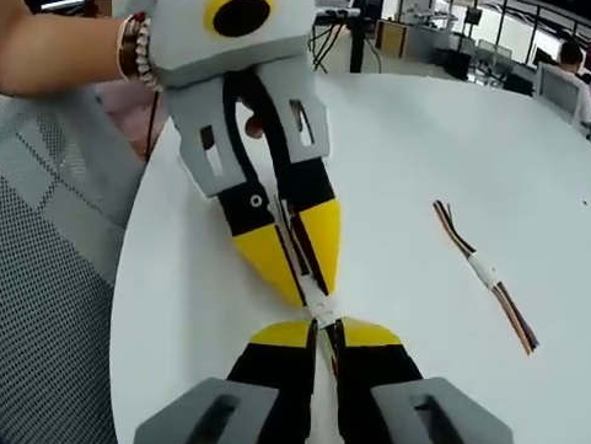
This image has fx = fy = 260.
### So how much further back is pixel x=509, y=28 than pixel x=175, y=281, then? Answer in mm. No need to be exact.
about 2570 mm

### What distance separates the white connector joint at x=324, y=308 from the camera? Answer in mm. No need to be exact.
about 134 mm

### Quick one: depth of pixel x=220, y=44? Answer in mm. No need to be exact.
about 87 mm

